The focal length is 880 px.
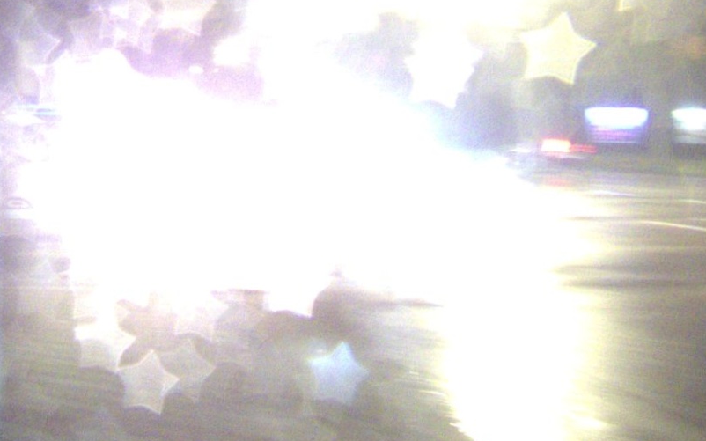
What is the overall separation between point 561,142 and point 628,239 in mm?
21477

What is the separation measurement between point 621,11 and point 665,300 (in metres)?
36.8

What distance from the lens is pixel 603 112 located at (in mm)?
77394

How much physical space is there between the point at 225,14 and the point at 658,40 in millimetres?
39519

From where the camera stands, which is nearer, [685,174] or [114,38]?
[114,38]

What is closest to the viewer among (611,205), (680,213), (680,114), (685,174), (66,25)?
(680,213)

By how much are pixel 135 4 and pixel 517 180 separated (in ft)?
95.2

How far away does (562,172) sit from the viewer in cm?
3370

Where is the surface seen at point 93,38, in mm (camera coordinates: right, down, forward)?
(-9724, -6626, 31599)

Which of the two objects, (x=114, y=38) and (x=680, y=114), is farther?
(x=680, y=114)

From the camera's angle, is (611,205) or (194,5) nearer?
(194,5)

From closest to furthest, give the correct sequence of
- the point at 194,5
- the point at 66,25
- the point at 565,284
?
the point at 194,5, the point at 565,284, the point at 66,25

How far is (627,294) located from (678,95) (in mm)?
35165

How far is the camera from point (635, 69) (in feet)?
136

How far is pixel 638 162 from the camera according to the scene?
44742 millimetres

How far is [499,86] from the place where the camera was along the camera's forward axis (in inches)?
2083

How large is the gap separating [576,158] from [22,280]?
108ft

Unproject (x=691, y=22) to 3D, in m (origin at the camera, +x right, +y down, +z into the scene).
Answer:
(14.04, -8.31, 40.17)

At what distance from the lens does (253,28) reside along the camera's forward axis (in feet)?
109

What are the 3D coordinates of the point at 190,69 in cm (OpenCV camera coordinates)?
(-113, -101, 598)

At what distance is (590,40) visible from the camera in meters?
43.5

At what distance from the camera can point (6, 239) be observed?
40.0 feet

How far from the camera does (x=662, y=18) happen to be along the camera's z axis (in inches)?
1611
